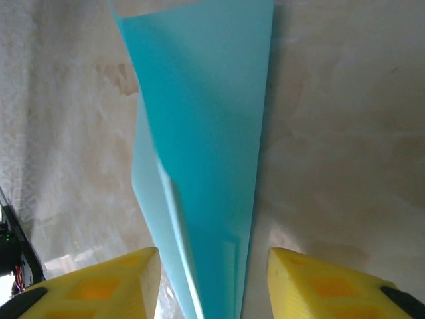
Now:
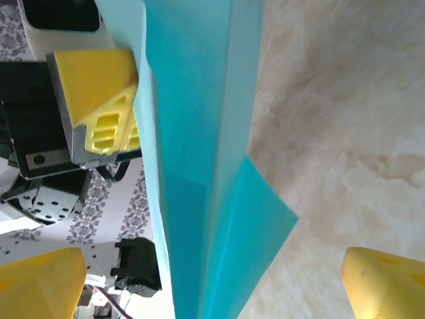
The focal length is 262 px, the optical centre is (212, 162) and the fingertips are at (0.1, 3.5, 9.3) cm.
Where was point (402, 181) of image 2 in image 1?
[138, 96]
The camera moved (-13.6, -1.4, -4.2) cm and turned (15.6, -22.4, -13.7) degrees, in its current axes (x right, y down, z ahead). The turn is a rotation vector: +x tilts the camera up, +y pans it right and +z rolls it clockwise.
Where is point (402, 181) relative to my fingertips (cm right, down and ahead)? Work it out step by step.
Same point in image 1: (138, 96)
Lens distortion: small
Without the rotation = (138, 96) rotated by (-15.6, 22.4, 13.7) degrees = (251, 167)
Disparity in x = 251 - 402 = -151 px
Pixels from centre = 251 - 212 = 39 px
Depth = (focal length * move right - pixels from centre * move ahead) / disparity = (262 * (-13.6) - 39 * (-4.2)) / (-151) = (-3563.2 - (-163.8)) / (-151) = -3399.4 / (-151) = 22.5 cm
Right of the camera ~ 16.5 cm
Down from the camera ~ 1.7 cm
Offset = (right, down, depth) - fingertips = (16.5, 1.7, 22.5) - (0.1, 3.5, 9.3) = (16.4, -1.8, 13.2) cm
Would the fingertips close on that exact spot? no
